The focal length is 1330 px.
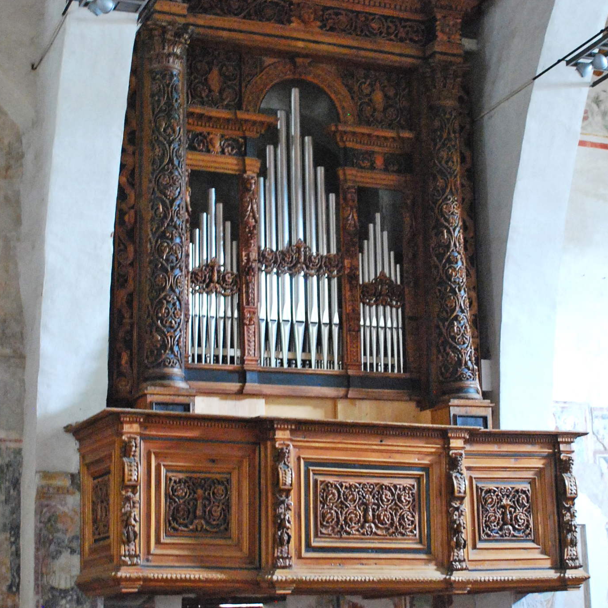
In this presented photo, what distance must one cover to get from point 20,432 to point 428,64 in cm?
409

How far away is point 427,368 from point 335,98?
215 cm

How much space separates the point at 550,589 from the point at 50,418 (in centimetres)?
349

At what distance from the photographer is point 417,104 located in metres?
10.2

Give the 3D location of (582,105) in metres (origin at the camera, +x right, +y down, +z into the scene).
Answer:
(2.05, -1.46, 9.78)

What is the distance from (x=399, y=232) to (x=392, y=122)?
0.87m

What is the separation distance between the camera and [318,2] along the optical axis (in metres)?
9.91

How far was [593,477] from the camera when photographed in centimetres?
1068

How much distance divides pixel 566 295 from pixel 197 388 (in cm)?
348

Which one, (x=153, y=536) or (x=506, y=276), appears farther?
(x=506, y=276)

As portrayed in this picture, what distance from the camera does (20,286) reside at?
9071mm

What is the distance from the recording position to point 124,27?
28.2ft

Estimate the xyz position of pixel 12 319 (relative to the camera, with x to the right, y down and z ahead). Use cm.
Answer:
(-197, 10, 903)

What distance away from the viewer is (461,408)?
30.5 ft

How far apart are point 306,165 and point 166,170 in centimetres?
123

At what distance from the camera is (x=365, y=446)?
8477 mm

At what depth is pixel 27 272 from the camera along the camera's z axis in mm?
9015

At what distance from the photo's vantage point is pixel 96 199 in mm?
8700

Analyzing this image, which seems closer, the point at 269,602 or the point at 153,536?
the point at 153,536

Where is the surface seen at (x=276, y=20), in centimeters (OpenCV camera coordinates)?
(-21, -209, 980)
